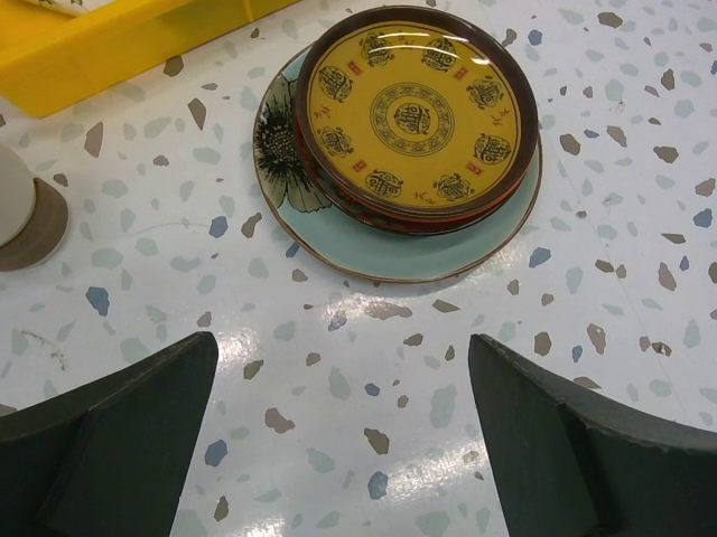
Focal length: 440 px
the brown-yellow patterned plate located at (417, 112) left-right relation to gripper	right
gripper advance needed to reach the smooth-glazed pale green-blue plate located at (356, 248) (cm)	11.7
